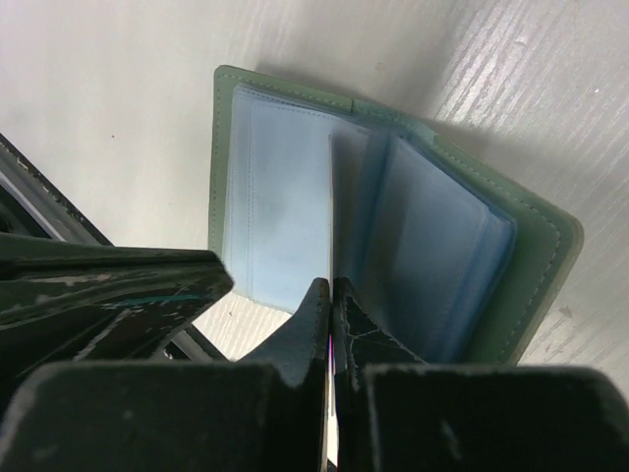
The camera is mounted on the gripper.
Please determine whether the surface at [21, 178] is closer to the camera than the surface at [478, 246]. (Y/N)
N.
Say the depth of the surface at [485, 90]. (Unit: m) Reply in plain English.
Around 0.129 m.
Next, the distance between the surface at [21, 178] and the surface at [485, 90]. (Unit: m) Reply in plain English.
That's roughly 0.361 m.
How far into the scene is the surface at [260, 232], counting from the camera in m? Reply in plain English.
Approximately 0.193 m.
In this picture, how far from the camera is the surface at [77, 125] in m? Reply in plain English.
Somewhere near 0.273 m.
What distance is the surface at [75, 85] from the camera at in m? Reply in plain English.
Around 0.260 m.
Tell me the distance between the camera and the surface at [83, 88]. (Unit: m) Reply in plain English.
It's roughly 0.256 m from the lens.
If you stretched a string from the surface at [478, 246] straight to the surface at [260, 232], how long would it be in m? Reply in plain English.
Estimated: 0.095 m.
